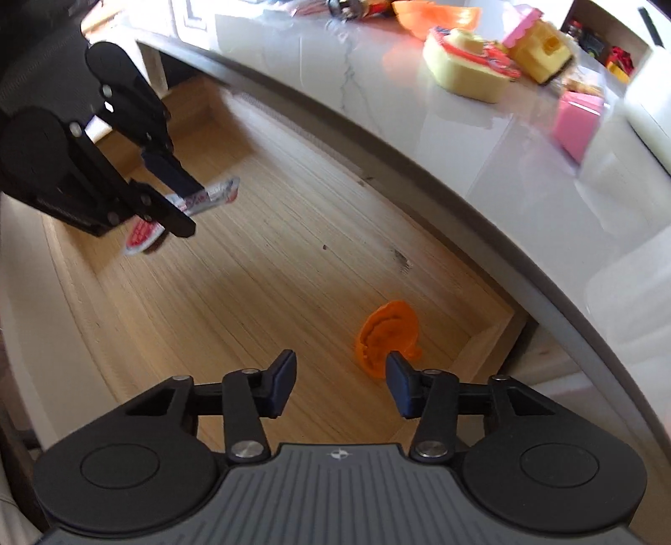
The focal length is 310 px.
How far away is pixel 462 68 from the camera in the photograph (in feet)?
0.395

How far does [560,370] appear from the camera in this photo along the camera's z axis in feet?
0.468

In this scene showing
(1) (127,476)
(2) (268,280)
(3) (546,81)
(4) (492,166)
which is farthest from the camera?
(2) (268,280)

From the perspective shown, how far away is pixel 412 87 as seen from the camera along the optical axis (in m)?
0.129

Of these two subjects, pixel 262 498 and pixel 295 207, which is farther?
pixel 295 207

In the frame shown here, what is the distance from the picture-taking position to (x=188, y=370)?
0.787 feet

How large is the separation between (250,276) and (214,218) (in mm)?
83

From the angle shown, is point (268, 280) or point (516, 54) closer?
point (516, 54)

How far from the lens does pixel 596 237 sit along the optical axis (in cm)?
10.4

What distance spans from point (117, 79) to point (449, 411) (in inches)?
9.02

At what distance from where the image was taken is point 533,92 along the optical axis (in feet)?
0.499

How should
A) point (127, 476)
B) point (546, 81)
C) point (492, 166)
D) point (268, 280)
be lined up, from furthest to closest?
point (268, 280) → point (546, 81) → point (492, 166) → point (127, 476)

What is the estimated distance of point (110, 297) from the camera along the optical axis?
0.846ft

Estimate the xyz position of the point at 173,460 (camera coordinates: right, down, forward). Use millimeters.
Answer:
(-33, 34, 48)

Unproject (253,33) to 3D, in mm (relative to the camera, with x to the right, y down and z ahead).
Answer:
(-58, -169, 150)

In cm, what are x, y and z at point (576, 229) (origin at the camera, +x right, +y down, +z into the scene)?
(10.1, -2.4, 10.3)

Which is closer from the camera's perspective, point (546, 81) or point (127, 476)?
point (127, 476)

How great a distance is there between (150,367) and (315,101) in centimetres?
25.2

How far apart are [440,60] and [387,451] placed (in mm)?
174

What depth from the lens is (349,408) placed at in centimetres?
23.2

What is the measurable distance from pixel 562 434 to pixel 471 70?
0.159 metres

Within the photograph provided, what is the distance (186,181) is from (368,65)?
15.1 cm

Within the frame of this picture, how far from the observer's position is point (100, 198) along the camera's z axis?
0.139m
